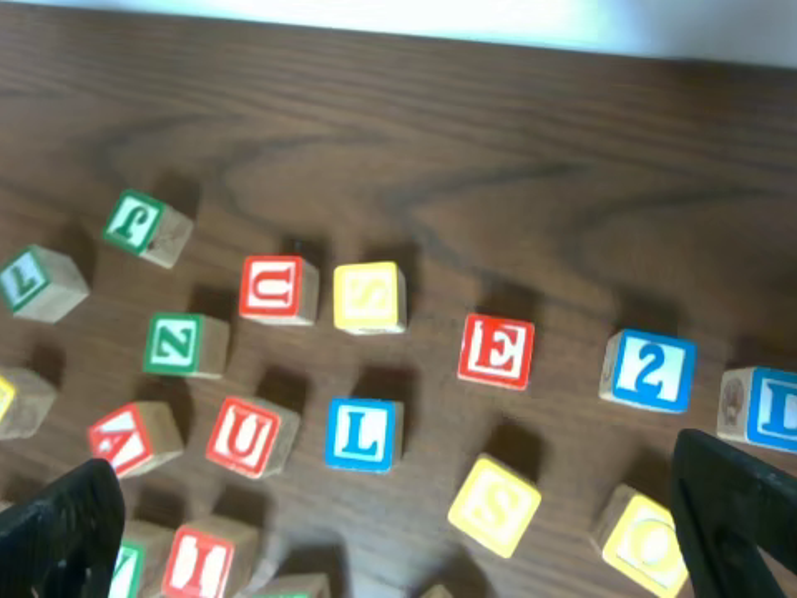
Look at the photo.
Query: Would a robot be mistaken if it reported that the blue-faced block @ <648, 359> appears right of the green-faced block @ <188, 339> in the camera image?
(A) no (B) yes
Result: A
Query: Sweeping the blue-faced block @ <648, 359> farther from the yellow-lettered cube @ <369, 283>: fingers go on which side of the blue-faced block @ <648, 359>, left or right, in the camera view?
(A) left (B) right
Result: A
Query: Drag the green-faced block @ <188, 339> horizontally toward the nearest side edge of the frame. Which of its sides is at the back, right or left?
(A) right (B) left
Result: A
